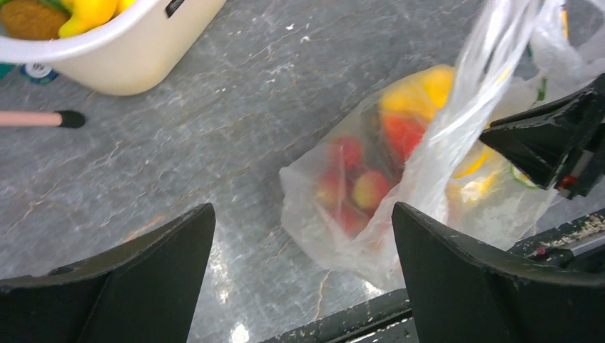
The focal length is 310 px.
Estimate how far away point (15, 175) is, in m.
0.329
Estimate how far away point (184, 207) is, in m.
0.348
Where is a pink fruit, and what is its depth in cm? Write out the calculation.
Position in the image: (372, 185)
Edge pixels: (357, 206), (382, 173)
Span in pixels = sqrt((382 - 357)**2 + (206 - 173)**2) = 41 px
True span ~ 4.5 cm
Depth = focal length * true span / span in pixels = 310 * 4.5 / 41 = 34.0 cm
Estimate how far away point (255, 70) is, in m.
0.380
